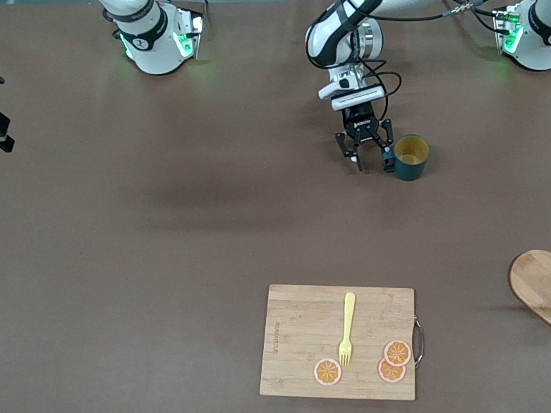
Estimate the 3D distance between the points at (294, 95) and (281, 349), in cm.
66.3
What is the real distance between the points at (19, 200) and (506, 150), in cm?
123.6
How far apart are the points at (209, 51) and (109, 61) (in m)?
0.280
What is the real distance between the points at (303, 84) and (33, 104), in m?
0.736
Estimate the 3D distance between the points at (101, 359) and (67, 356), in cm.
7.6
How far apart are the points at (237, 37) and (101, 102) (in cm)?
41.4
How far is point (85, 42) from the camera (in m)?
1.338
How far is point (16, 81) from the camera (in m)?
1.293
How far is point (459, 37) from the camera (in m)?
1.319
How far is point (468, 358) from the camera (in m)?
1.015
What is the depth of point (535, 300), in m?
1.042
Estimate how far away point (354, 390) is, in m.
0.979
